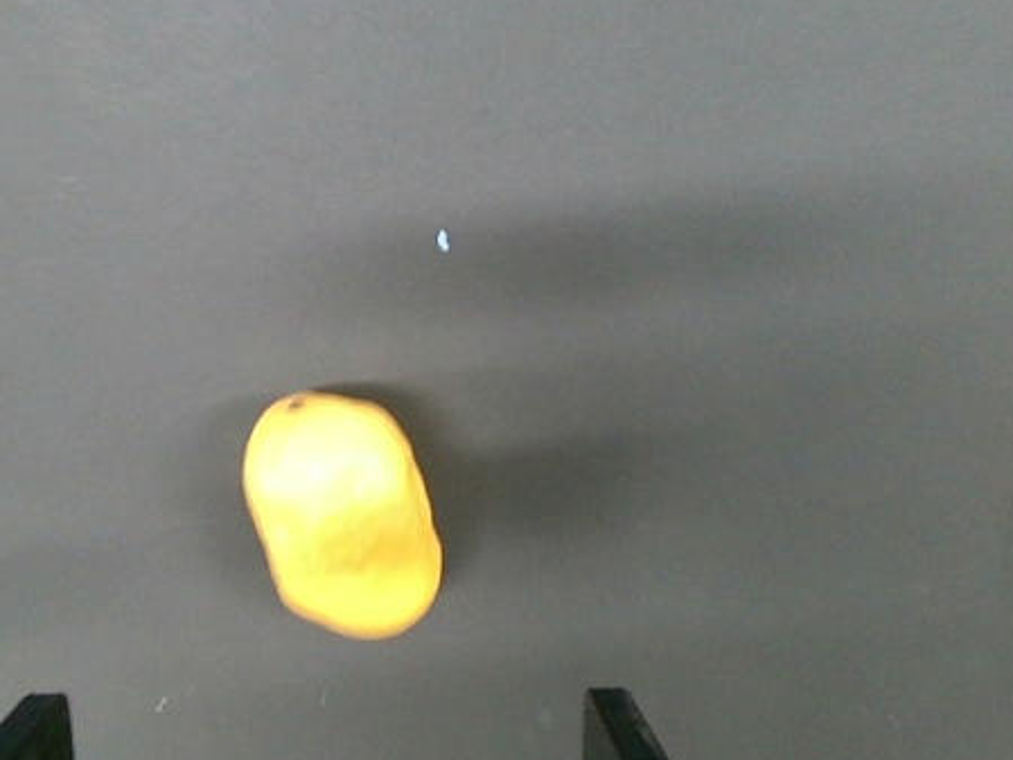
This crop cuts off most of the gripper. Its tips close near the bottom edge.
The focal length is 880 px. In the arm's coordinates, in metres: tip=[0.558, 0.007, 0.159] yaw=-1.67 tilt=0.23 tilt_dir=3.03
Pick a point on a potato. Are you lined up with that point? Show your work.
Potato: pixel (341, 513)
Going straight down, the gripper lands at: (352, 506)
Offset right in the image ≈ -0.004 m
Offset up in the image ≈ -0.001 m
Image right, in the arm's axes = (cos(yaw), sin(yaw)) = (cos(-1.67), sin(-1.67)) = (-0.099, -0.995)
Image up, in the arm's axes = (-sin(yaw), cos(yaw)) = (0.995, -0.099)
Move = offset right × image right + offset up × image up = -0.004 × (-0.099, -0.995) + (-0.001) × (0.995, -0.099) = (-0.001, 0.004) m
Goal = tip + move = (0.558, 0.007) + (-0.001, 0.004) = (0.557, 0.011) m
Length of the move = √((-0.001)² + 0.004²) = 0.004 m
Lined up (within 0.02 m)? 0.004 < 0.02, so yes
